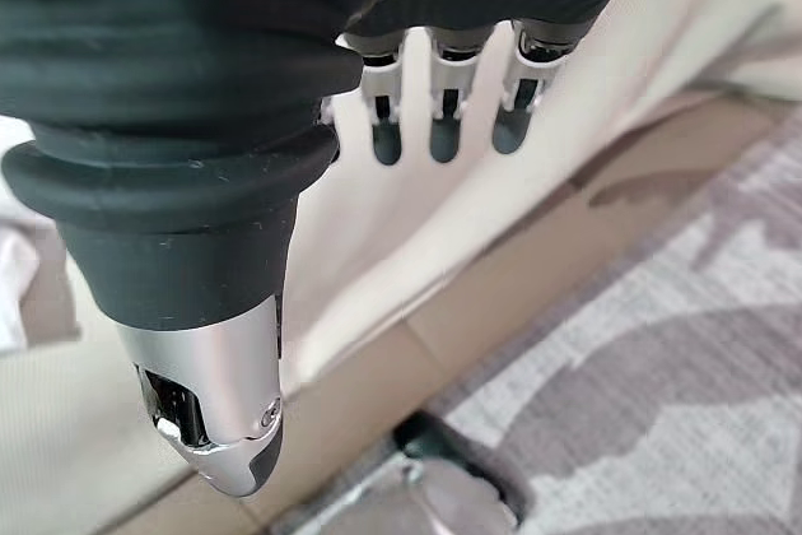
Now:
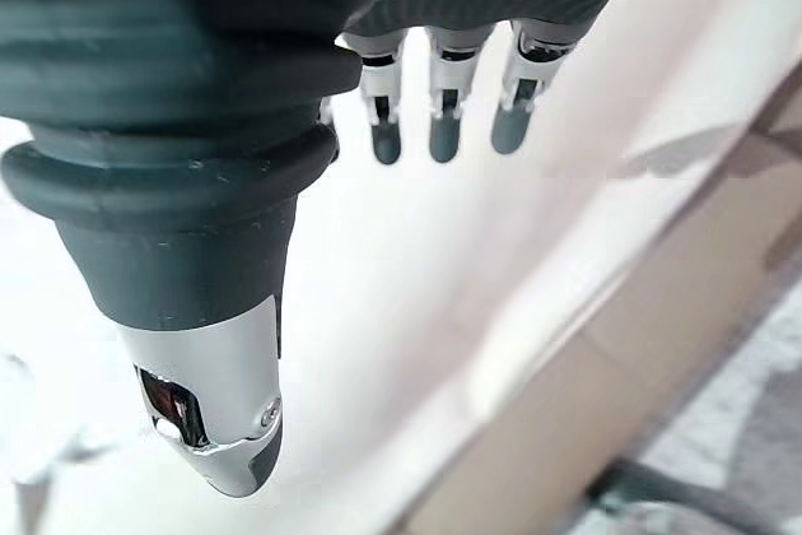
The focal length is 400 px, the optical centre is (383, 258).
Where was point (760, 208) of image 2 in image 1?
[564, 245]
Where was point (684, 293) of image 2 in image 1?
[490, 301]
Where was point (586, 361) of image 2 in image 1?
[403, 342]
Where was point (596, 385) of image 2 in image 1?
[406, 363]
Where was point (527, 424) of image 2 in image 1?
[343, 388]
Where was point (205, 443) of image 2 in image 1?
on the gripper
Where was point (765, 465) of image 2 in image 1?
[529, 434]
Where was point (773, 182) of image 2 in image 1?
[580, 227]
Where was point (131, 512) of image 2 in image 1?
out of view
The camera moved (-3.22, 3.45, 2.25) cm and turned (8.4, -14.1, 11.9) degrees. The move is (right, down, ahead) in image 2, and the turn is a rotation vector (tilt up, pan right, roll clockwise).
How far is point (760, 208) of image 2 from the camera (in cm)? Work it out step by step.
Same point in image 1: (564, 245)
Lens distortion: small
With the camera's turn undone = (564, 245) rotated by (-8.4, 14.1, -11.9) degrees = (698, 252)
Shift in x = 698 − 760 = -62 px
Pixels from centre = 698 − 383 = 315 px
Depth = (focal length × move right − pixels from centre × move ahead) / shift = (400 × (-3.22) − 315 × 2.25) / (-62) = (-1288 − 708.75) / (-62) = -1996.75 / (-62) = 32.2 cm
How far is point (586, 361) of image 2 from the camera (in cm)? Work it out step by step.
Same point in image 1: (403, 342)
Lens distortion: small
With the camera's turn undone = (403, 342) rotated by (-8.4, 14.1, -11.9) degrees = (533, 394)
Shift in x = 533 − 586 = -53 px
Pixels from centre = 533 − 383 = 150 px
Depth = (focal length × move right − pixels from centre × move ahead) / shift = (400 × (-3.22) − 150 × 2.25) / (-53) = (-1288 − 337.5) / (-53) = -1625.5 / (-53) = 30.7 cm
